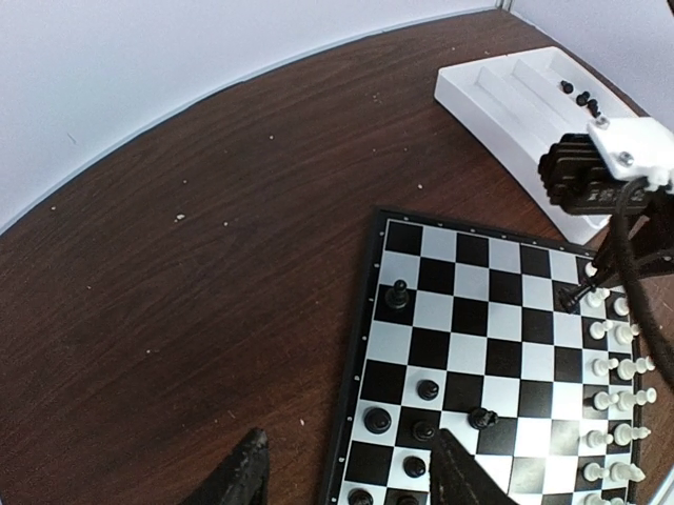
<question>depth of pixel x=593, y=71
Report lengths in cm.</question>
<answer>49.2 cm</answer>
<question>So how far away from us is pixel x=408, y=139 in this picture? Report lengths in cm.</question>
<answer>38.7 cm</answer>
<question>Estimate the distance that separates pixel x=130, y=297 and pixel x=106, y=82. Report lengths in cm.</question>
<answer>28.5 cm</answer>
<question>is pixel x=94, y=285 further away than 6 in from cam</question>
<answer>Yes</answer>
